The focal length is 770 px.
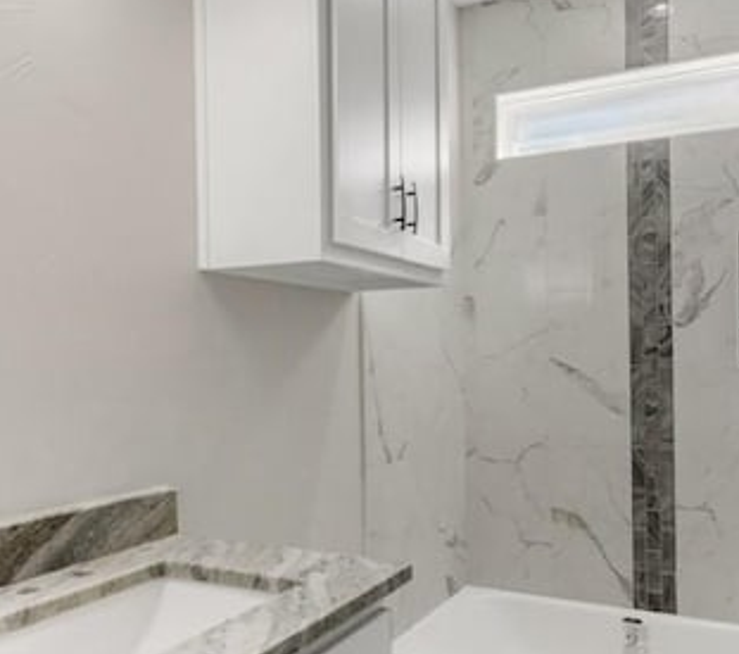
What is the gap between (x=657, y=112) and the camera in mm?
2995

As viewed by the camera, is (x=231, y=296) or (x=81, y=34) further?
(x=231, y=296)

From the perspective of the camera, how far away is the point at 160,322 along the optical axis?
159cm

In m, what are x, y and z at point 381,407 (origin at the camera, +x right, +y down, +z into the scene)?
(0.03, 0.27, 2.52)

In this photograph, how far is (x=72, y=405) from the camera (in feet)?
4.50

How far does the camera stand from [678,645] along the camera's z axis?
270cm

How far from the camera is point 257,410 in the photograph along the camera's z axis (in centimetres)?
189

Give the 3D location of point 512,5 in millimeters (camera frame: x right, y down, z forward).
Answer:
(542, -1238, 3218)

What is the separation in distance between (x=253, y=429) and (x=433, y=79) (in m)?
1.03

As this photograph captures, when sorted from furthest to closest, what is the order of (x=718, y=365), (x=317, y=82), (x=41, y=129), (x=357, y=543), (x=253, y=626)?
(x=718, y=365) → (x=357, y=543) → (x=317, y=82) → (x=41, y=129) → (x=253, y=626)

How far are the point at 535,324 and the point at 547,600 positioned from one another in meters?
1.07

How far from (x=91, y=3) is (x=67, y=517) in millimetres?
957

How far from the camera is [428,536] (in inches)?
112

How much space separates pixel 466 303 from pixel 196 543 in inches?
77.5

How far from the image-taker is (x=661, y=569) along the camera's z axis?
2.86 meters

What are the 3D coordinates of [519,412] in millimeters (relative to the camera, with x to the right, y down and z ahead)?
(587, 353, 3136)

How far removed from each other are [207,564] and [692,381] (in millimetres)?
2118

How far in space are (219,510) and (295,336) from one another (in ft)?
1.72

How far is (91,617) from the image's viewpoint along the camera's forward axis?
1.18 meters

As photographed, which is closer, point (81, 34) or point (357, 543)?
point (81, 34)

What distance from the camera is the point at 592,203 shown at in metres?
3.06

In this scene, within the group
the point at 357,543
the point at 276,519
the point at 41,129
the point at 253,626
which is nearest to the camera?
the point at 253,626

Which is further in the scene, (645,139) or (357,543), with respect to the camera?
(645,139)
